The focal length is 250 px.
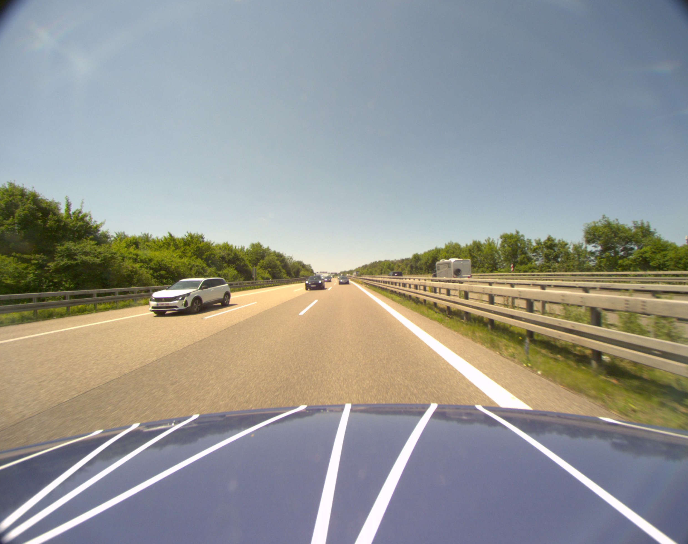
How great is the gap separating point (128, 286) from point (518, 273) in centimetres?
4090

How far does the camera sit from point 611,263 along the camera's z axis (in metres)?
25.5

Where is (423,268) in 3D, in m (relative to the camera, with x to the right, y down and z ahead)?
(23.66, -0.79, 75.23)

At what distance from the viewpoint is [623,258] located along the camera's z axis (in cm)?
2483

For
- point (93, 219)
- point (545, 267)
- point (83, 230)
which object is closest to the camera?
point (83, 230)

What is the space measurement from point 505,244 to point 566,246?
24.7 ft

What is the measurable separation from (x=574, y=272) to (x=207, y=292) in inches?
1251

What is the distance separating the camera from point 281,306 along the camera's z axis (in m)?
14.1

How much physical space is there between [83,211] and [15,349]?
777 inches

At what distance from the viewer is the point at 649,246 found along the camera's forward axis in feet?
69.5

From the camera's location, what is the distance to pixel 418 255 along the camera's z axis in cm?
7279

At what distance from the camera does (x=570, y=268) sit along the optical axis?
90.7ft

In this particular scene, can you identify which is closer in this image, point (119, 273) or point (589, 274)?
point (119, 273)

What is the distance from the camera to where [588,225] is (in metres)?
25.1

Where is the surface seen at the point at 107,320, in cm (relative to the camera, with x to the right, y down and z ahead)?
(-1045, 215, 1136)

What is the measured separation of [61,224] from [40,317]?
8.82 metres

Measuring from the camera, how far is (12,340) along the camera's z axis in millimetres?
7935

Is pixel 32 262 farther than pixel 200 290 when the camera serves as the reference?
Yes

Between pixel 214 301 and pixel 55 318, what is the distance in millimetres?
6876

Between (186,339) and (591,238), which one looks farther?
(591,238)

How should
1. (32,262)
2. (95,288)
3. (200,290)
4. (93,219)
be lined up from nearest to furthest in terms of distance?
(200,290) < (32,262) < (95,288) < (93,219)

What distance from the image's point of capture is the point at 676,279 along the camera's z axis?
1674cm

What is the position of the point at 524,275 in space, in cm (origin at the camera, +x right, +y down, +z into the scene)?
(2241, 53, 3109)
